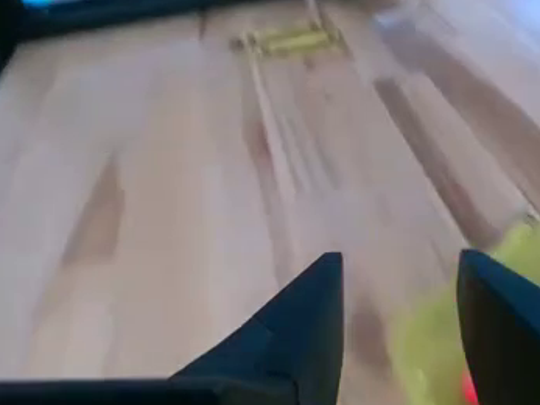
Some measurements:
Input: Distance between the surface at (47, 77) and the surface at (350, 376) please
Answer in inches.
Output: approx 16.1in
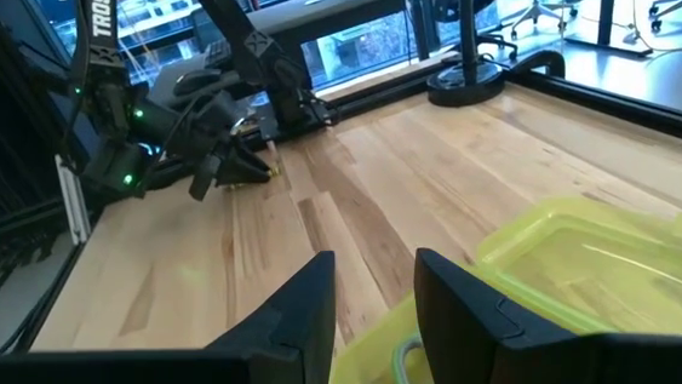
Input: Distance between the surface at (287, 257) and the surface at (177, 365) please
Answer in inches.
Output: approx 15.4in
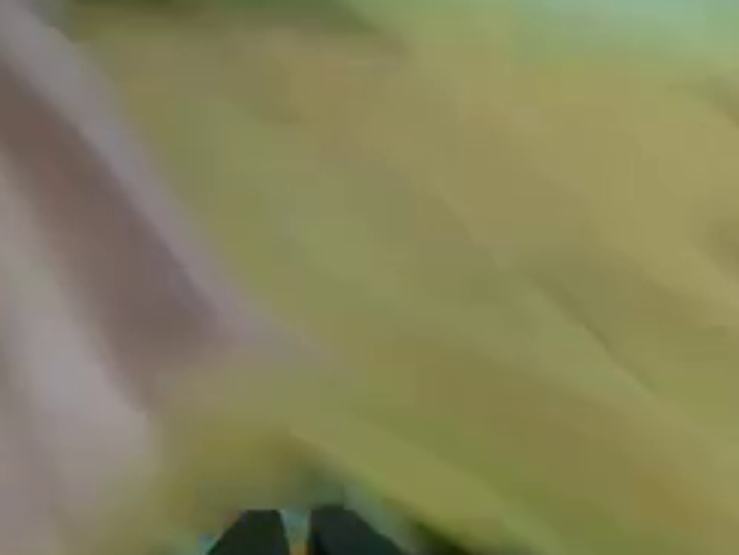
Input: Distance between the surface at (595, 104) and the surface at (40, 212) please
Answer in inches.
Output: approx 8.0in
